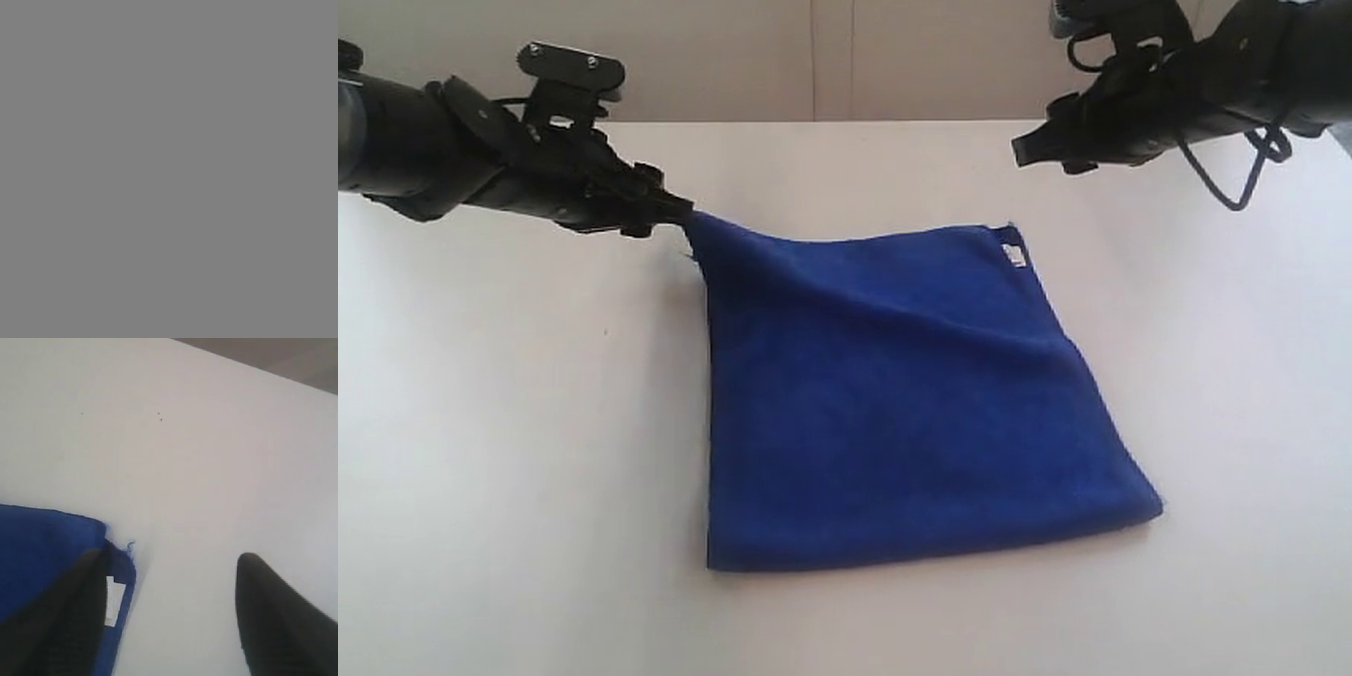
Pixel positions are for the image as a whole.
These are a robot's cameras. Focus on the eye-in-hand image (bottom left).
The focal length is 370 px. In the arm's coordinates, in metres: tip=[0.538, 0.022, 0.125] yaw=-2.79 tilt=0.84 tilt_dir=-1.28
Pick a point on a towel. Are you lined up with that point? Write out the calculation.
Towel: at (2, 557)
Where the gripper would land if lowered vertically: (151, 623)
Error right in the picture ≈ -0.095 m
Error up in the picture ≈ 0.037 m
Picture right, in the arm's axes = (cos(yaw), sin(yaw)) = (cos(-2.79), sin(-2.79)) = (-0.939, -0.344)
Picture up, in the arm's axes = (-sin(yaw), cos(yaw)) = (0.344, -0.939)
Move = error right * picture right + error up * picture up = -0.095 * (-0.939, -0.344) + 0.037 * (0.344, -0.939) = (0.102, -0.002) m
Goal = tip + move = (0.538, 0.022) + (0.102, -0.002) = (0.640, 0.020) m
Distance to move = sqrt(0.102^2 + (-0.002)^2) = 0.102 m
Lined up (within 0.02 m)? 0.102 >= 0.02, so no
